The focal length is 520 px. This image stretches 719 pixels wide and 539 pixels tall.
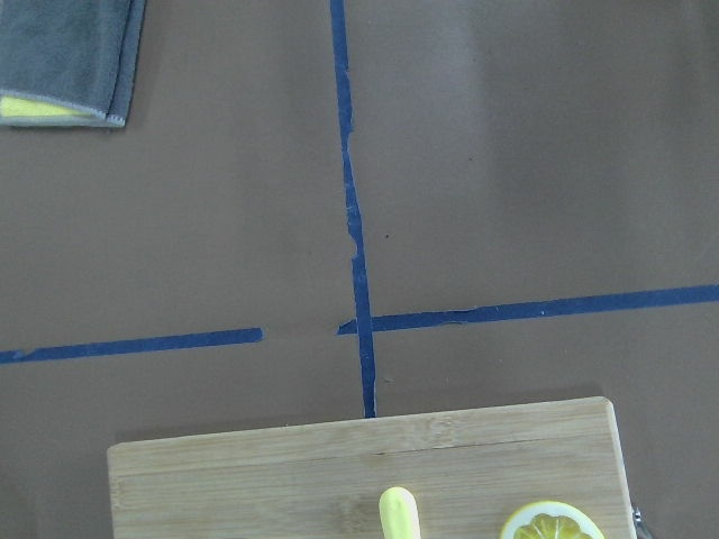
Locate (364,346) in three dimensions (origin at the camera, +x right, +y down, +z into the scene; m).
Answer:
(0.002, 0.053, 0.347)

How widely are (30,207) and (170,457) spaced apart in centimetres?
22.6

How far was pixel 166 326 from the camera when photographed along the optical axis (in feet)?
1.238

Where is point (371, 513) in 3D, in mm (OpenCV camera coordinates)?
(6, 152, 321)

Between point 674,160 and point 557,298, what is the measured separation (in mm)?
110

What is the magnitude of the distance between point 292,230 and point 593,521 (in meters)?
0.258

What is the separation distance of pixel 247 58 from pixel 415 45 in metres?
0.122

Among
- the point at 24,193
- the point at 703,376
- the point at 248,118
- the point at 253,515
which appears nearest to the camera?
the point at 703,376

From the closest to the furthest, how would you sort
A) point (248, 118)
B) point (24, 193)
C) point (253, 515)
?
point (253, 515)
point (248, 118)
point (24, 193)

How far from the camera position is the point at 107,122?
0.389 meters

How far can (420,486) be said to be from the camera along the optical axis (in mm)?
316

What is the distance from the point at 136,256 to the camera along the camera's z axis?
0.386 metres

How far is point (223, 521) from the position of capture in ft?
1.117

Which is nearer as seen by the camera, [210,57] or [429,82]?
[429,82]

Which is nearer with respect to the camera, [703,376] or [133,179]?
[703,376]

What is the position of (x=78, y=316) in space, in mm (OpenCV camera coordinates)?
(-214, 37, 393)

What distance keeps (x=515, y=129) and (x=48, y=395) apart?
389 mm

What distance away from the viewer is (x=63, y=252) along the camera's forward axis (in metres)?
0.399

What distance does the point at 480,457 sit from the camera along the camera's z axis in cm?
31.1

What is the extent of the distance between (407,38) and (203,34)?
153mm

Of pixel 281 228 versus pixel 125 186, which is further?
pixel 125 186

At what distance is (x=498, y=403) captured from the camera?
0.328 metres

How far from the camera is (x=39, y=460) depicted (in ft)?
1.280
